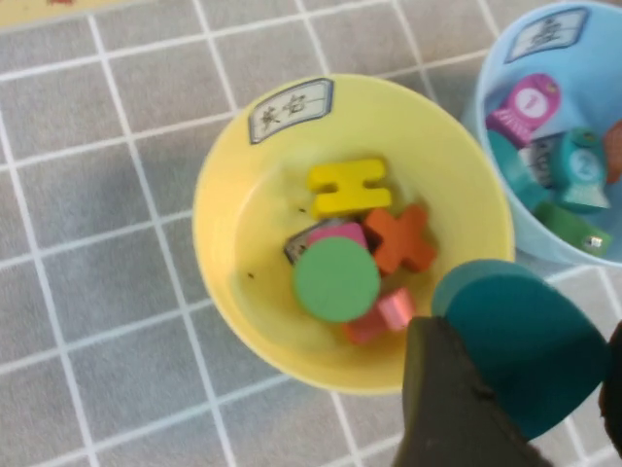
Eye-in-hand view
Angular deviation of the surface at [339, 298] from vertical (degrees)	85 deg
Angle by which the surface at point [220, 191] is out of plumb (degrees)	17 deg
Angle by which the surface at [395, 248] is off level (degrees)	3 deg
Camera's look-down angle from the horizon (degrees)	72 deg
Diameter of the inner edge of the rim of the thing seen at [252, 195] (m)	0.11 m
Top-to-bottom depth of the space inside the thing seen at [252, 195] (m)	0.05 m
